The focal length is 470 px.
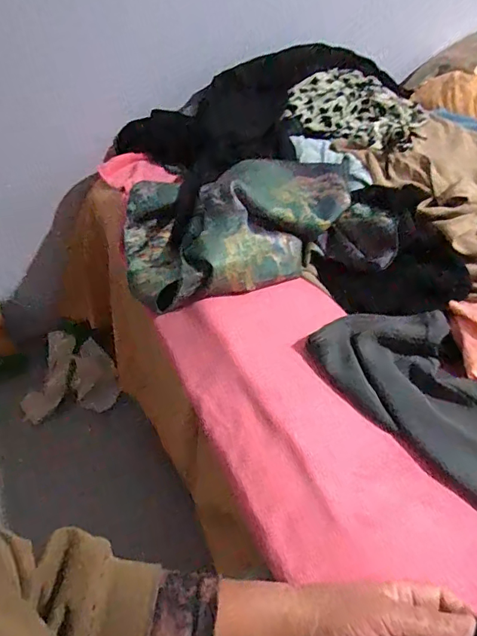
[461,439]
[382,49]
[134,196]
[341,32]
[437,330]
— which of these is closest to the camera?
[461,439]

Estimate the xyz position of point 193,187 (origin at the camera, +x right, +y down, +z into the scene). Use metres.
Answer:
(-0.072, -0.210, 0.749)

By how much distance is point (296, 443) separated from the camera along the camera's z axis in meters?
0.525

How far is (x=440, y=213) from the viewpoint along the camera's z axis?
2.311 feet

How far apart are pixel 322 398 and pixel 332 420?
3.1 cm

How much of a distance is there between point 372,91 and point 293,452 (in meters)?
0.758

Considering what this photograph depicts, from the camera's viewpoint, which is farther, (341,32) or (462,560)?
(341,32)

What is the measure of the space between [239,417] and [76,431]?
27.39 inches

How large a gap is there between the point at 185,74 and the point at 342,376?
68.2cm

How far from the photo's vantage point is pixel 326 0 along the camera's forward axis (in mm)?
927

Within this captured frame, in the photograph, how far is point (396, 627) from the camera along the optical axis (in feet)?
1.142

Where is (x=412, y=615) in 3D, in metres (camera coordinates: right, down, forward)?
(0.132, 0.226, 0.354)

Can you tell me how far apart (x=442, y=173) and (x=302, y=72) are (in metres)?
0.398

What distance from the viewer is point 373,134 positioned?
33.25 inches

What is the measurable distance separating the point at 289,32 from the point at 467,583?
0.972 m

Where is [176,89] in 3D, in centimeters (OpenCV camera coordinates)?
(-12.5, -46.1, 94.2)

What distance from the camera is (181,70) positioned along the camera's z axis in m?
0.892

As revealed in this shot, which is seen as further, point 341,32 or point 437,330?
point 341,32

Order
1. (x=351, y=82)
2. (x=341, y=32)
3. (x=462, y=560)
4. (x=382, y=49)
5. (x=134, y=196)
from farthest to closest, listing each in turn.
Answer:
(x=382, y=49) > (x=341, y=32) > (x=351, y=82) > (x=134, y=196) > (x=462, y=560)

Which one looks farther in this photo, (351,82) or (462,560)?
(351,82)

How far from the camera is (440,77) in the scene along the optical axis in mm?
1031

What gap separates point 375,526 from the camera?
18.32 inches

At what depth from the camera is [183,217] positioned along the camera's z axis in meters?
0.731
